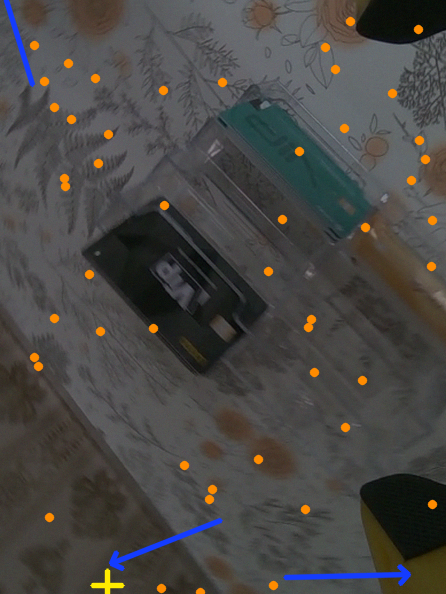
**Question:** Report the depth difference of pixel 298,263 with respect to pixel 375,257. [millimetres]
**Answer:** ~70 millimeters

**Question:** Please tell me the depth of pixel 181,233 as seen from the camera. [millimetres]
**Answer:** ~235 millimeters

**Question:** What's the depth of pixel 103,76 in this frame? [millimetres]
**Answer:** ~307 millimeters

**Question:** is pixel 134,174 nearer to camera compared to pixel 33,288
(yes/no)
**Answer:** yes

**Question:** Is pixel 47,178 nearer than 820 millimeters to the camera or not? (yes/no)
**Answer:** yes

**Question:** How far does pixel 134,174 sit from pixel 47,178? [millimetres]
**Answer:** ~85 millimeters

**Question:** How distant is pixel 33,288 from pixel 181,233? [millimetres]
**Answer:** ~236 millimeters

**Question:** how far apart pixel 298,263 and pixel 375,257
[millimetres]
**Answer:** ~75 millimeters

